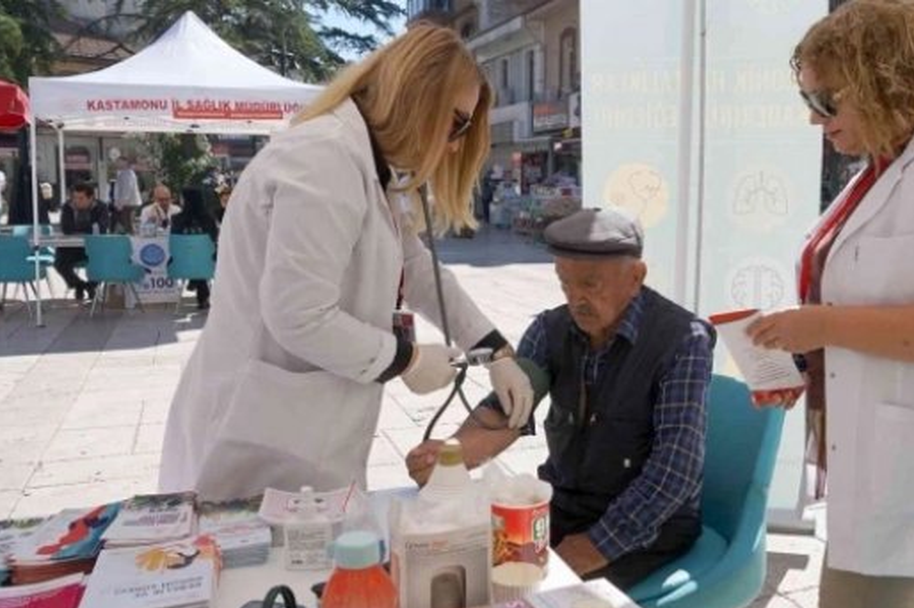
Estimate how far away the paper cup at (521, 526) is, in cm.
143.2
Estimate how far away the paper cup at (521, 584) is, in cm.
135.3
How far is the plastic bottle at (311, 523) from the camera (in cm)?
152.5
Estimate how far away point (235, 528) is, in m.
1.61
